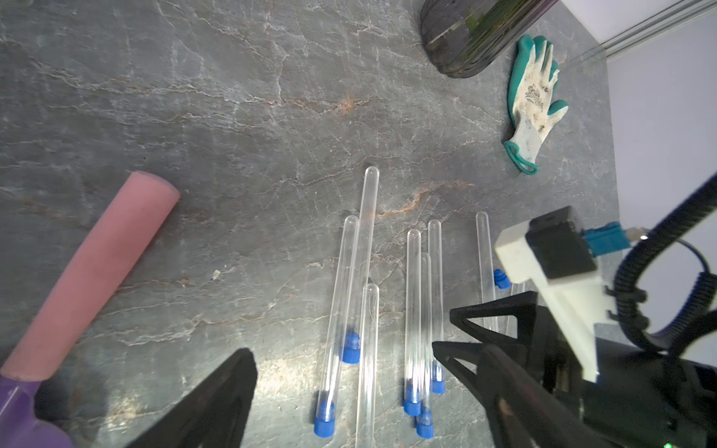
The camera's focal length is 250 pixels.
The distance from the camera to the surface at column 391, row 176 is 25.2 cm.
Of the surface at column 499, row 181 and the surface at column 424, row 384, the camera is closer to the surface at column 424, row 384.
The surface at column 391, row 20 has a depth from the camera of 26.9 cm.
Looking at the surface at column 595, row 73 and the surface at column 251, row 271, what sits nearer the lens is the surface at column 251, row 271.
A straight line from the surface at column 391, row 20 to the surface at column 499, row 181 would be 23.0 cm long.
